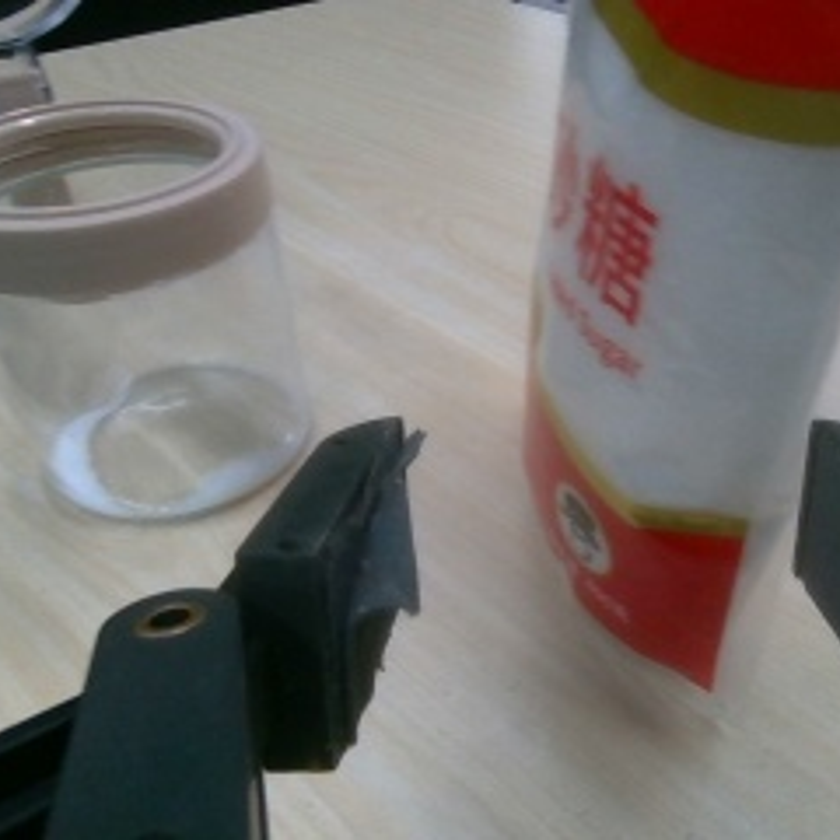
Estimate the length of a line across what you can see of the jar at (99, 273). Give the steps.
Real size ≈ 11.2 cm
Endpoints: (66, 105), (149, 517)
Apparent size = √((149 - 66)² + (517 - 105)²) = 420 px
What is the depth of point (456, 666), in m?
0.187
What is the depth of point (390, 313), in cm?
29.9
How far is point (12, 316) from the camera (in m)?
0.165
